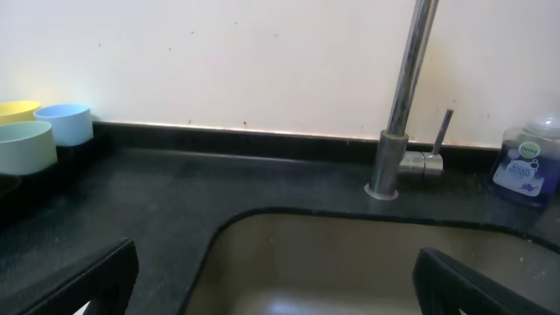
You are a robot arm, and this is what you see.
Q: Depth of the blue soap bottle located at [528, 166] from the viewer (centimetres)? Just the number.
A: 40.2
Q: Determine whether the spot at pixel [211, 171] is located at a distance greater than 95cm from the camera. True or false?
A: false
Q: How far would I have to move to get from the spot at pixel [536, 288] to the faucet located at [404, 96] in a straight line (centimetres)? Just the number.
A: 25.9
Q: Estimate the distance that separates the spot at pixel [225, 219] and the blue soap bottle located at [528, 166]. Report lengths in centimetres. Just the number.
A: 42.6
Q: Give the depth of the spot at pixel [282, 136] relative to the camera. Report lengths in centimetres. Just the number.
A: 51.0
Q: Give me the range from the camera to the faucet located at [404, 96]. Report lengths in centimetres. Just the number.
A: 35.6
Q: what is distance of the spot at pixel [291, 228] to the camera
Report lengths in centimetres. Just the number.
A: 37.9
Q: Which sits in front relative to the camera, the spot at pixel [196, 73] or the spot at pixel [225, 219]?
A: spot at pixel [225, 219]
